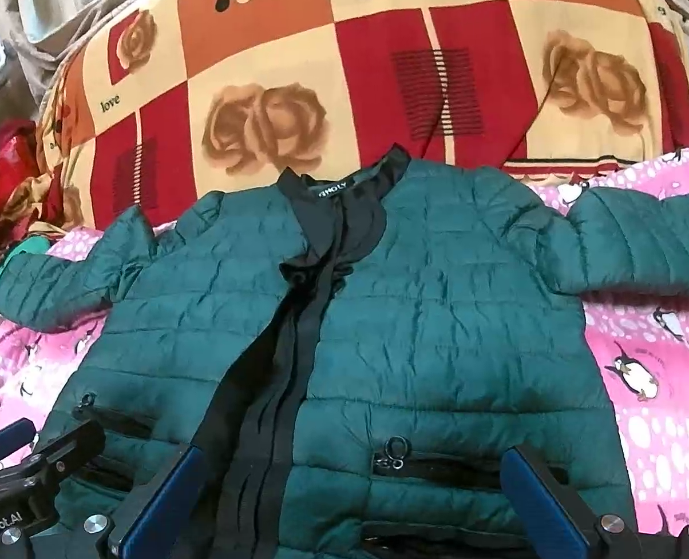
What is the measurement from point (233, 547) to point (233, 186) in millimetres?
471

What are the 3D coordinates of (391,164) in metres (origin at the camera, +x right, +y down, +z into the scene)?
(0.056, -0.142, 0.416)

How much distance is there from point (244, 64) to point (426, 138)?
0.296m

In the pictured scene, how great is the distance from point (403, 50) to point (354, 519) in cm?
52.3

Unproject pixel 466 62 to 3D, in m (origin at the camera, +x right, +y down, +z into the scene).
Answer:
(0.162, -0.310, 0.403)

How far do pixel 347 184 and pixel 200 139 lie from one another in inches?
10.43

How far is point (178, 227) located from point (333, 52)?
0.328 m

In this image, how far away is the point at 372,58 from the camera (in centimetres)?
42.4

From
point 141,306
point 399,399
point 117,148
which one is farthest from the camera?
point 117,148

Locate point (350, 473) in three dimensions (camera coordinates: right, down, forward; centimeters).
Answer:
(0.3, 10.0, 16.3)

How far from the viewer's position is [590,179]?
37.6 centimetres

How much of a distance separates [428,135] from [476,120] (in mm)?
71

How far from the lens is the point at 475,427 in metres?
0.170

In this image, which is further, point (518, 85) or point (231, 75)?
point (231, 75)

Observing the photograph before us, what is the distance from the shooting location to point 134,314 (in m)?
0.303

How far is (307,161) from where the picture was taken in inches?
18.66

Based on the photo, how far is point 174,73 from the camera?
1.593ft

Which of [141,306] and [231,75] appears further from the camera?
[231,75]

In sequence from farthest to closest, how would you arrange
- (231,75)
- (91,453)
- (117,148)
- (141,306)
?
(117,148)
(231,75)
(141,306)
(91,453)

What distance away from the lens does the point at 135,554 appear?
0.163 feet

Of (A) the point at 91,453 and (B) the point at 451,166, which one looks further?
(B) the point at 451,166

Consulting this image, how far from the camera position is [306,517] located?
5.73 inches

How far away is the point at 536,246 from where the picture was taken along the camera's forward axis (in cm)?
27.1
